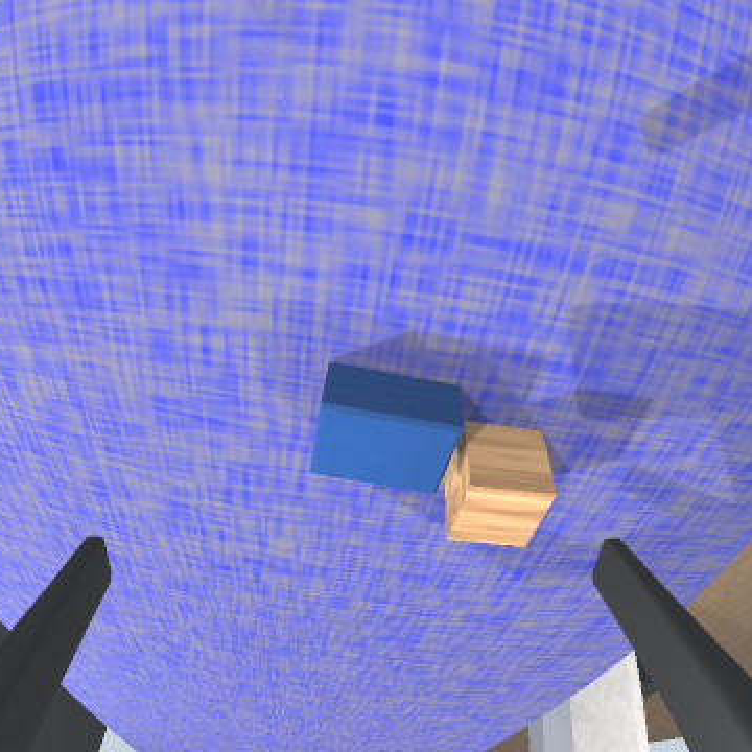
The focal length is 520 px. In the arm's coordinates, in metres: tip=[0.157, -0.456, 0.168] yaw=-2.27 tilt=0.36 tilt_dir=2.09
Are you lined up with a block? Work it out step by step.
Block: at (385, 429)
Spot straight below the gripper: (382, 329)
Error right in the picture ≈ 0.003 m
Error up in the picture ≈ -0.019 m
Picture right, in the arm's axes = (cos(yaw), sin(yaw)) = (cos(-2.27), sin(-2.27)) = (-0.644, -0.765)
Picture up, in the arm's axes = (-sin(yaw), cos(yaw)) = (0.765, -0.644)
Move = error right * picture right + error up * picture up = 0.003 * (-0.644, -0.765) + (-0.019) * (0.765, -0.644) = (-0.016, 0.010) m
Target = tip + move = (0.157, -0.456) + (-0.016, 0.010) = (0.141, -0.446) m
Length of the move = sqrt((-0.016)^2 + 0.010^2) = 0.019 m
Lined up (within 0.02 m)? 0.019 < 0.02, so yes
